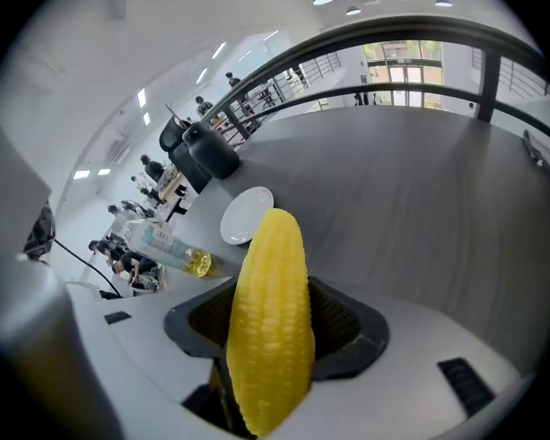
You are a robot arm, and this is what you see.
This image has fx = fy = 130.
(1) At what distance from the camera does the spot at pixel x=223, y=143 appear?
Solution: ~396 mm
(2) Find the distance between the plate seen at x=247, y=214 and the camera.
Solution: ~282 mm
(3) Please identify which of the spot at pixel x=307, y=106 and the spot at pixel x=262, y=193 is nearest the camera.
Solution: the spot at pixel x=262, y=193
(4) Let me know the depth of the spot at pixel x=162, y=178.
Solution: ~1503 mm
(5) distance the spot at pixel x=162, y=178 and the plate seen at x=247, y=214
Solution: ~1994 mm
(6) What's the distance from my viewpoint to the spot at pixel x=218, y=142?
Solution: ~379 mm
(7) Check which of the spot at pixel x=251, y=219 and the spot at pixel x=163, y=185 is farther from the camera.
Solution: the spot at pixel x=163, y=185
